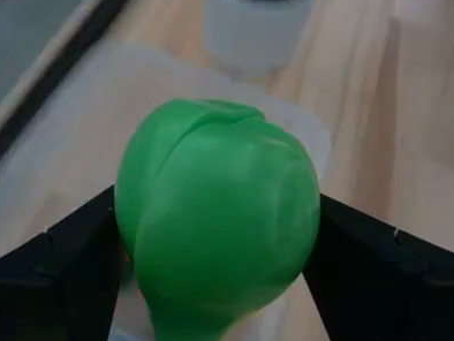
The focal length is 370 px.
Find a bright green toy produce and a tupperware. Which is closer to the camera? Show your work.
Bright green toy produce: pixel (218, 219), depth: about 6.8 cm
Tupperware: pixel (36, 195), depth: about 27.3 cm
Compare the depths: 6.8 < 27.3
Answer: bright green toy produce
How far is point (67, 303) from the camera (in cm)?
6.1
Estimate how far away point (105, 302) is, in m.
0.082
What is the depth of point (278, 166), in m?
0.072
